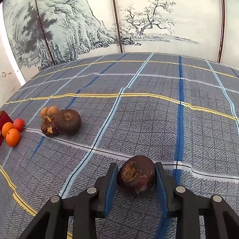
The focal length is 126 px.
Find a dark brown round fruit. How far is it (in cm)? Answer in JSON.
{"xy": [136, 175], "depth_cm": 10.3}
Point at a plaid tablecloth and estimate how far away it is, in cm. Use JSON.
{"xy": [197, 122], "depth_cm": 16.6}
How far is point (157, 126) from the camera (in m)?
0.164
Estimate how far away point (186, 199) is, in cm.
6.6
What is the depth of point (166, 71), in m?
0.287
